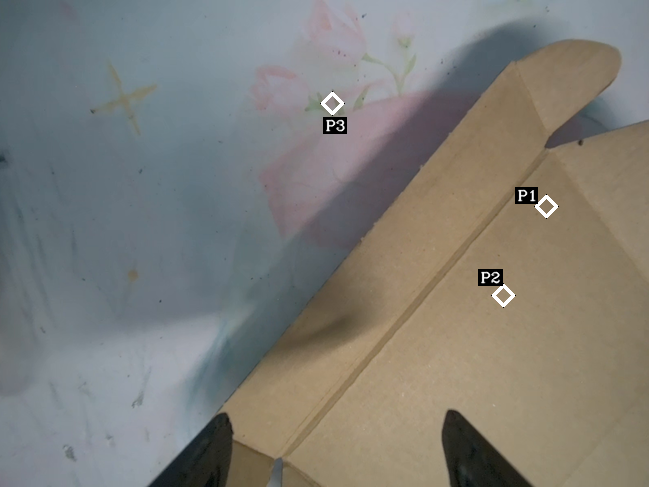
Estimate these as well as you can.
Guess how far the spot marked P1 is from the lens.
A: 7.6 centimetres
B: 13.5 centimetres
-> B: 13.5 centimetres
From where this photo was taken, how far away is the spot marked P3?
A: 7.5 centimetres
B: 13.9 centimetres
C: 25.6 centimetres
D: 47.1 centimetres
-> B: 13.9 centimetres
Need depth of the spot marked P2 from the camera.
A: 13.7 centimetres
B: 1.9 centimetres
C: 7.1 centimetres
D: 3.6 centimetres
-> A: 13.7 centimetres
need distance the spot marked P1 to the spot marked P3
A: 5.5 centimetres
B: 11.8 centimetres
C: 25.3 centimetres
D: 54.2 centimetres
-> B: 11.8 centimetres
